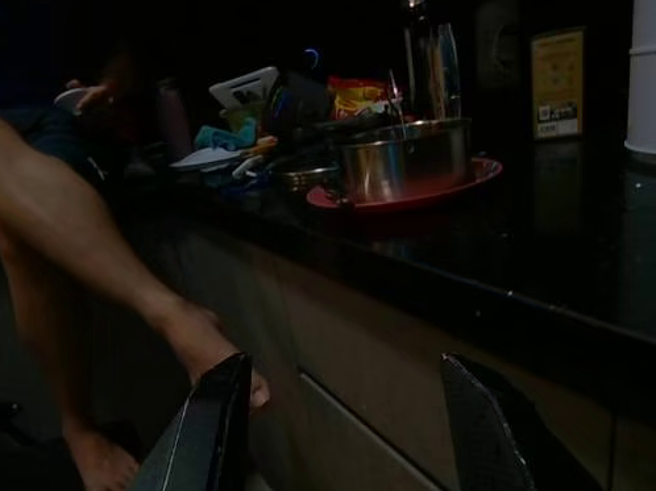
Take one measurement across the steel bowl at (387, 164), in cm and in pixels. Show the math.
Actual size ≈ 13.0 cm
Edges: (343, 172), (469, 150)
Apparent size = √((469 − 343)² + (172 − 150)²) = 128 px
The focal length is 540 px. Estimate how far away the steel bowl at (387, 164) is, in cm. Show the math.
Depth = focal length × actual size ÷ apparent size = 540 × 13.0 ÷ 128 = 54.8 cm
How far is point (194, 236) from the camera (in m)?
1.151
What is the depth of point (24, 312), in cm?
88.4
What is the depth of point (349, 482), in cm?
74.4
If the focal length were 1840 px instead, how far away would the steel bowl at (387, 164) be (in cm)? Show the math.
Depth = focal length × actual size ÷ apparent size = 1840 × 13.0 ÷ 128 = 186.9 cm
